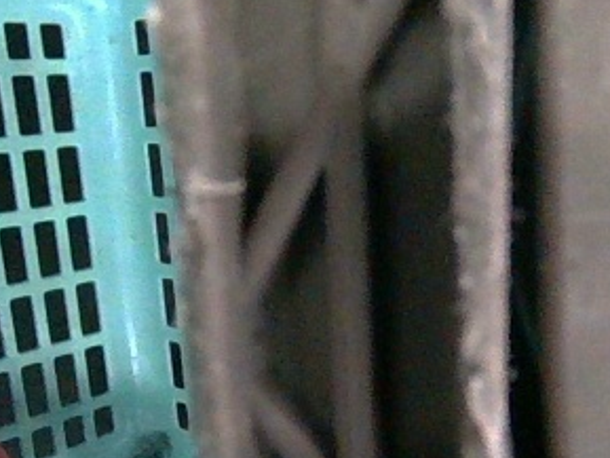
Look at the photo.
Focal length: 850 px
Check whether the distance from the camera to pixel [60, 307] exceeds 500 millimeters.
No
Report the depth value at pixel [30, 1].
Maybe 307 millimeters.
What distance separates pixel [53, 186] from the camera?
Pixel [53, 186] sits about 323 millimeters away.
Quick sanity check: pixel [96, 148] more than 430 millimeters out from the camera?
No
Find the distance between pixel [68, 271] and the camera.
It's about 331 millimeters away.
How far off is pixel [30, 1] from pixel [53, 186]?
Estimated: 64 millimeters.
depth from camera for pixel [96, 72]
About 329 millimeters from the camera.
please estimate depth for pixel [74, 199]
It's about 330 millimeters away.
